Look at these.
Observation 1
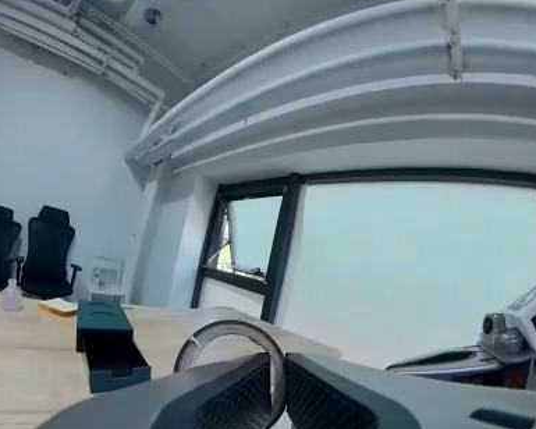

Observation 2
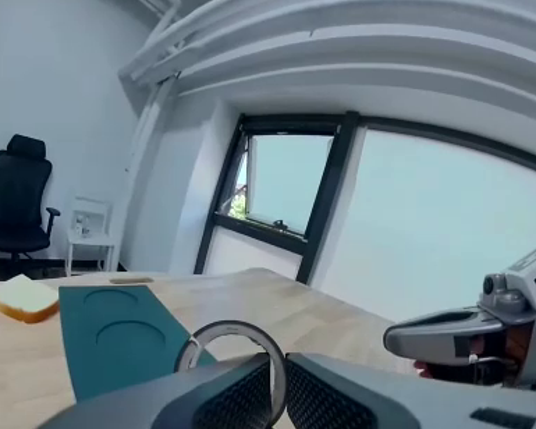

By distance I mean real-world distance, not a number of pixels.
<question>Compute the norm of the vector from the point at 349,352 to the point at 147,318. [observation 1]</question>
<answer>1.15 meters</answer>
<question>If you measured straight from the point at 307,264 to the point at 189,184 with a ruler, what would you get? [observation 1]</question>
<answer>1.45 meters</answer>
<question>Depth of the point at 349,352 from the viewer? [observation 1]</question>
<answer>1.05 meters</answer>
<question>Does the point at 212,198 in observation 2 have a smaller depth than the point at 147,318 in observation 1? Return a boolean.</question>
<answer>false</answer>
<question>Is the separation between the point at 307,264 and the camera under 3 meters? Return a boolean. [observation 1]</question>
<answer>true</answer>
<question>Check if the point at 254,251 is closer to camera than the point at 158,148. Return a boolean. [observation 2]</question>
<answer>true</answer>
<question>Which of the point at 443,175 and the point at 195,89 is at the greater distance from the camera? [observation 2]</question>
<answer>the point at 195,89</answer>
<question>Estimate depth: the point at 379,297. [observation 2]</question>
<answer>1.05 meters</answer>
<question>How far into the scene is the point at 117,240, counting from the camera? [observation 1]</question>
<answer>2.34 meters</answer>
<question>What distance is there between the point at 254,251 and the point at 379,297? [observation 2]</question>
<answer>0.93 meters</answer>
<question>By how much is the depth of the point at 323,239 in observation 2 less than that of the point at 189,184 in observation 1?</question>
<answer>0.91 meters</answer>
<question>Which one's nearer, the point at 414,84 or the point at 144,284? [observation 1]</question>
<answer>the point at 414,84</answer>
